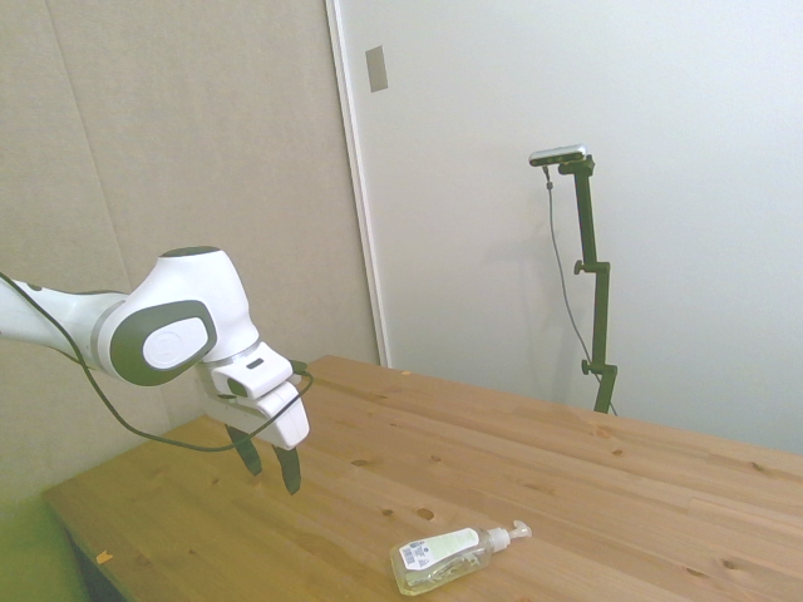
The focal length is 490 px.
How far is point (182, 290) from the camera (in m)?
0.549
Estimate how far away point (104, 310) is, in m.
0.543
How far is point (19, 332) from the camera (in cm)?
51.8
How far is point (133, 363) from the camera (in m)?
0.503
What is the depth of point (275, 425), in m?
0.589
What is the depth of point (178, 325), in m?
0.526
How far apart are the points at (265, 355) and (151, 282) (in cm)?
15.7
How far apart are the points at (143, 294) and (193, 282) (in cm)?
5.2
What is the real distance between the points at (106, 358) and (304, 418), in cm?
22.9
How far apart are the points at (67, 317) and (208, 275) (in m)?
0.163
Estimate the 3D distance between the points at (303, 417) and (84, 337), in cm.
25.8
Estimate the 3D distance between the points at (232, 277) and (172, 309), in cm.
8.6
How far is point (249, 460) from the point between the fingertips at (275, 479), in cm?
4.9
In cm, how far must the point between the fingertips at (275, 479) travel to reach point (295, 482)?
5.1
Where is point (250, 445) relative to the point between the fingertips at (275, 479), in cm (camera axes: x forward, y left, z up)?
1.1, 3.9, 4.5
